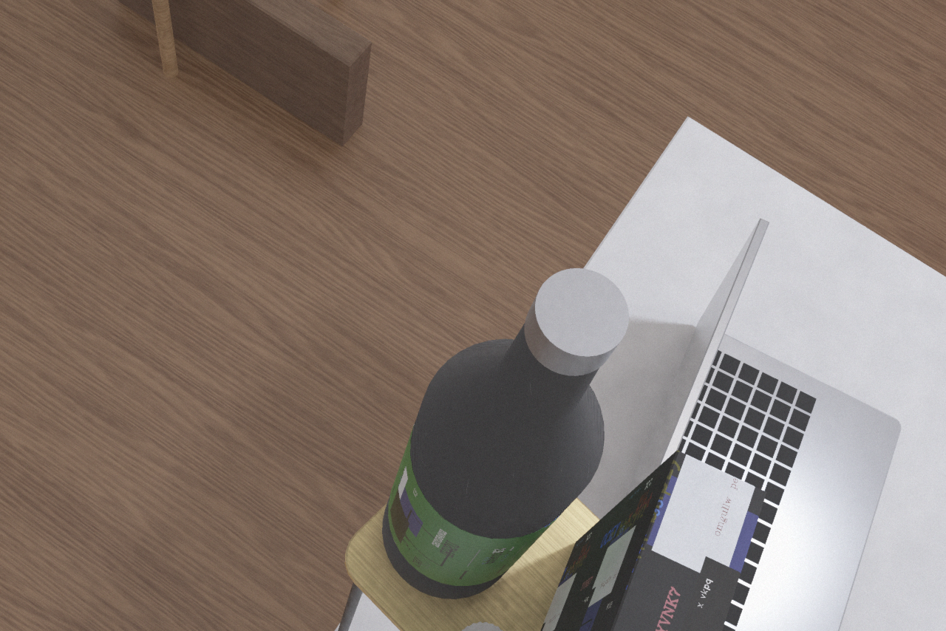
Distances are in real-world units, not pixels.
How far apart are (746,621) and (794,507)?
11.2cm

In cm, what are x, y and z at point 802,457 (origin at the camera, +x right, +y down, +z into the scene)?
(29.2, 12.6, 99.1)

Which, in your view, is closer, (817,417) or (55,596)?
(817,417)

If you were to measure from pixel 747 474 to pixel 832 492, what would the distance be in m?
0.078

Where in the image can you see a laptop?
[783,455]

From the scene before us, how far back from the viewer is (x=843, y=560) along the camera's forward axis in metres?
0.959

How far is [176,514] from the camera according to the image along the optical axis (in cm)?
182.6

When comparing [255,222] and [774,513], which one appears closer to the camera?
[774,513]

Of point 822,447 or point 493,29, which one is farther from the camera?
point 493,29

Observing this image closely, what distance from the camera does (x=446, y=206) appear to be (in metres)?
2.134

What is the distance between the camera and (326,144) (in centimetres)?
214.8

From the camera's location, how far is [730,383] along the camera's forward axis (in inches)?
39.70

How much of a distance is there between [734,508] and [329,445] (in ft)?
4.926

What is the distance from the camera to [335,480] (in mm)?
1889

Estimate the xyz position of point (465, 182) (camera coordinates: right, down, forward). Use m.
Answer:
(-0.015, -0.256, 2.161)

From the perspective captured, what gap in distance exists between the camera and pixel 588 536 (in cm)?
59.0

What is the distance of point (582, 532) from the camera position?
2.071ft

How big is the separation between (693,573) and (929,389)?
698mm
